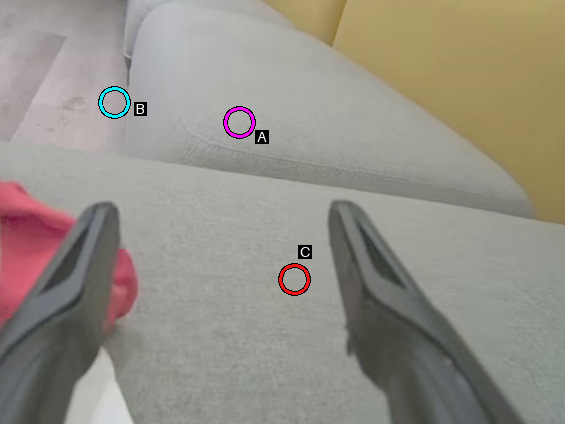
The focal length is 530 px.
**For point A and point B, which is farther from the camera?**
Point B is deeper.

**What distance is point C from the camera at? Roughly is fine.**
Roughly 33 cm.

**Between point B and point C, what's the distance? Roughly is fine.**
Straight line: 144 cm.

